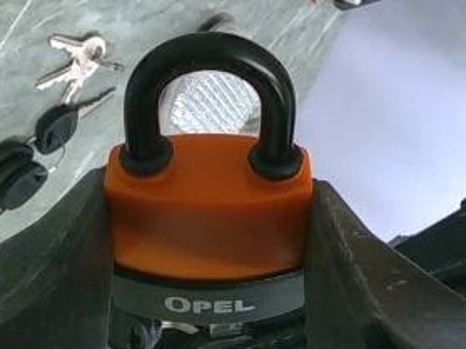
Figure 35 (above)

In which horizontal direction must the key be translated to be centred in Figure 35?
right

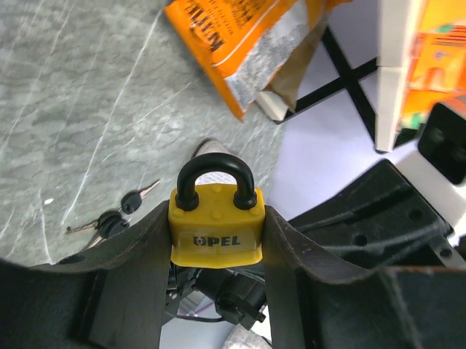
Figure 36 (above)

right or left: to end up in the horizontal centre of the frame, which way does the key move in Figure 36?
right

